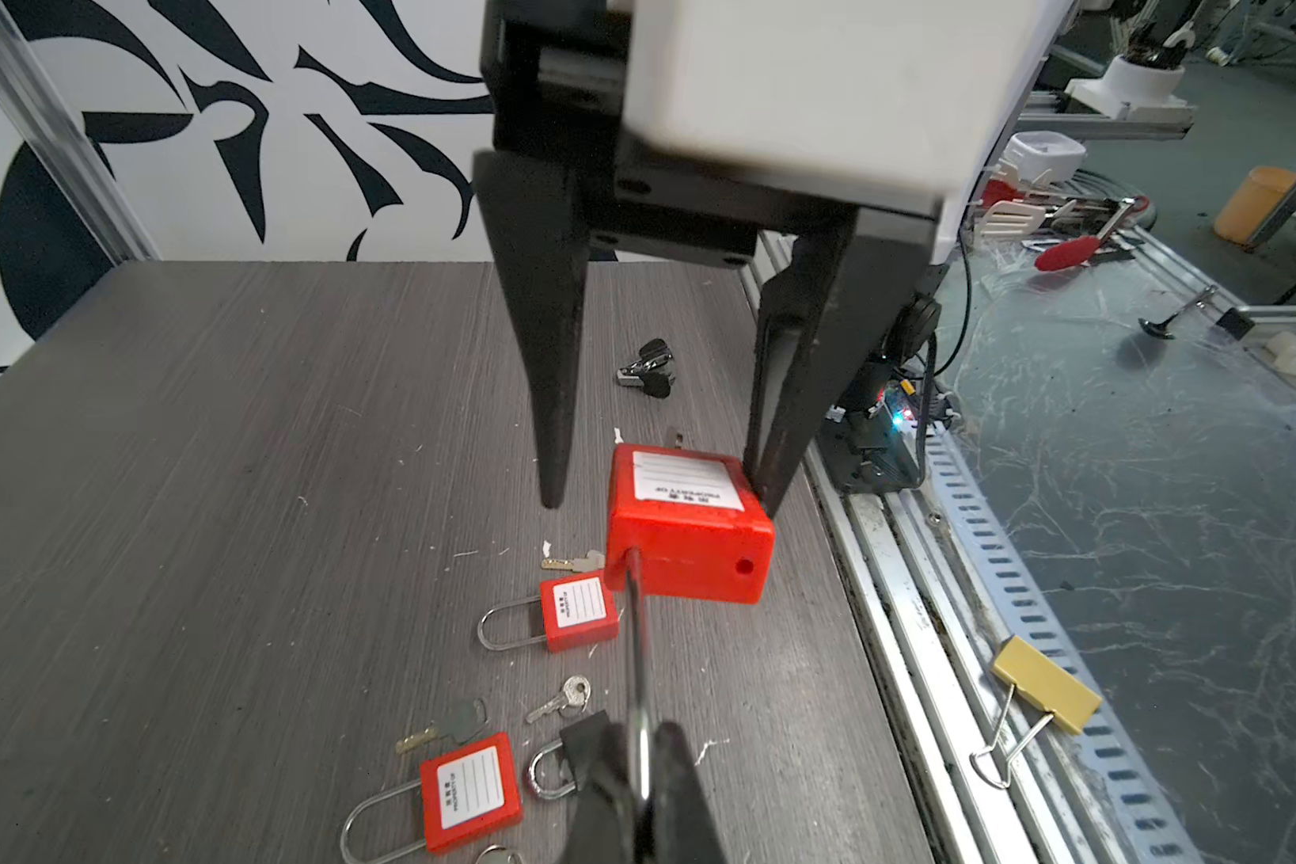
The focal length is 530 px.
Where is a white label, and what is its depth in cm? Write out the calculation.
Position in the image: (668, 477)
Edge pixels: (634, 475), (733, 485)
Span in pixels = sqrt((733 - 634)^2 + (485 - 475)^2) = 100 px
Physical span ≈ 2.6 cm
Depth = focal length * physical span / span in pixels = 530 * 2.6 / 100 = 13.8 cm
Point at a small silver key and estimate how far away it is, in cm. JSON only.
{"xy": [573, 694], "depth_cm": 32.0}
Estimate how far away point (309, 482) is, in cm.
41.7
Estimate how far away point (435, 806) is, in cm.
26.6
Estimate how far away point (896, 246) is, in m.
0.119
